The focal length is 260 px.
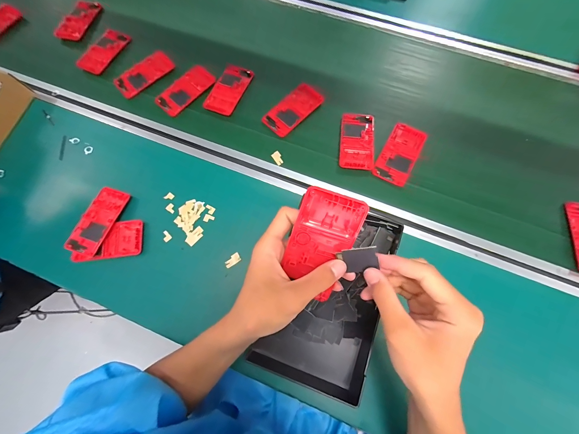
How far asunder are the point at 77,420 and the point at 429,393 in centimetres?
29.3

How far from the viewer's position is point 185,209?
1.511 feet

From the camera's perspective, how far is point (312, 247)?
0.258 meters

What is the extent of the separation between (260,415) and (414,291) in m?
0.313

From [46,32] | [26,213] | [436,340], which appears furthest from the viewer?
[46,32]

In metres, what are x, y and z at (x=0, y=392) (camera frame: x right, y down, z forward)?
(-1.353, 0.822, 1.204)

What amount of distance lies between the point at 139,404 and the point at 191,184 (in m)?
0.513

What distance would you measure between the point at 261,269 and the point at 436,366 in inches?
6.77

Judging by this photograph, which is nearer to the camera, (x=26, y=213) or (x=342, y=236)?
(x=342, y=236)

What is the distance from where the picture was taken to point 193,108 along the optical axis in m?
0.552

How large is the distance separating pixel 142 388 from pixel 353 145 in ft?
1.535

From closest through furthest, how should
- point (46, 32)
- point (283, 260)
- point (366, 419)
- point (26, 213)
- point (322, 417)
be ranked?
point (283, 260)
point (366, 419)
point (322, 417)
point (26, 213)
point (46, 32)

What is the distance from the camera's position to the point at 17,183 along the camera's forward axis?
50.5 cm

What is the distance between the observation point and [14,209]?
1.600 ft

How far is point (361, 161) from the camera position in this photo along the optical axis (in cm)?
46.8

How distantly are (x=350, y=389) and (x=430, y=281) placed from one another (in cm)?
23.8

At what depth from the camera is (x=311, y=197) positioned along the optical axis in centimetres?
24.3

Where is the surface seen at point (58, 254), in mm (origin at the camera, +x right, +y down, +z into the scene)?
(-484, 78, 538)

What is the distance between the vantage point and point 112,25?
606mm

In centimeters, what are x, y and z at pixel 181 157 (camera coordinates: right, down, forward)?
(-26.5, -14.6, 62.8)

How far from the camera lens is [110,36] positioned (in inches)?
23.05

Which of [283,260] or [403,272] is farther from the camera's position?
[283,260]

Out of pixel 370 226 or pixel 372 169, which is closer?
pixel 370 226
